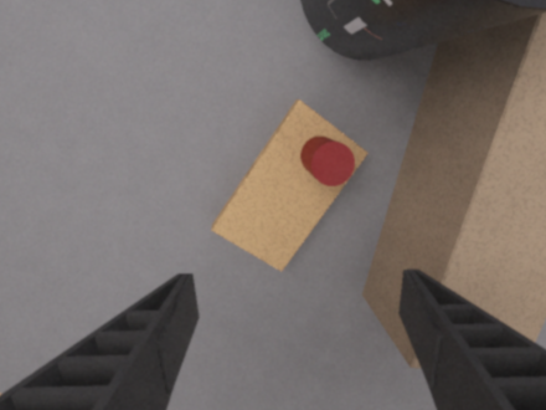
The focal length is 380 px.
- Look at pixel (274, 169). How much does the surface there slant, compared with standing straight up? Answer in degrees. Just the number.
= 90
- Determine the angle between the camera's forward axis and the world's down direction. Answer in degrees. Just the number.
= 16
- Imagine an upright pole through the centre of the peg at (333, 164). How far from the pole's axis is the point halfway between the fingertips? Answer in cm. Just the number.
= 4.0
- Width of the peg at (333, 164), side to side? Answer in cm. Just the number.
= 2.0
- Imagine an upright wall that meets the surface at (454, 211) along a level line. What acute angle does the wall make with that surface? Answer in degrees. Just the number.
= 0
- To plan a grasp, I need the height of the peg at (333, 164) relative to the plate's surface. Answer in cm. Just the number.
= 2.8
